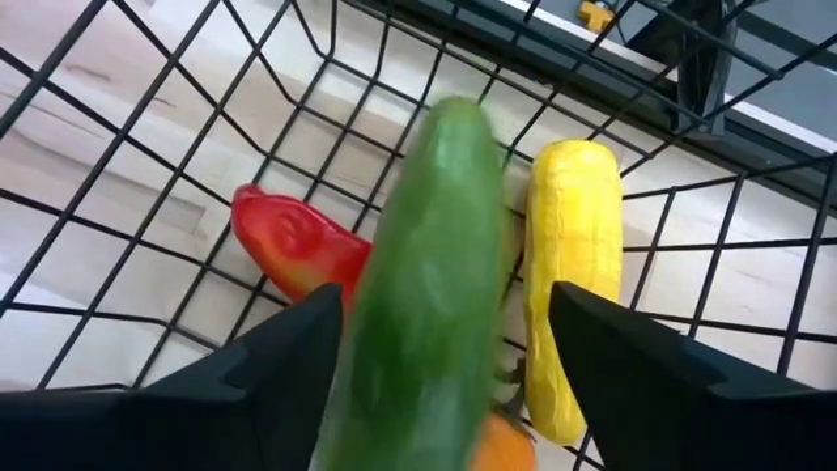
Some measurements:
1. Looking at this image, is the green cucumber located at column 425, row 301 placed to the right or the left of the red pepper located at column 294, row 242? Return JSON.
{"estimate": "right"}
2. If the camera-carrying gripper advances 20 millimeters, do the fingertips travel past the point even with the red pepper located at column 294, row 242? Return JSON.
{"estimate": false}
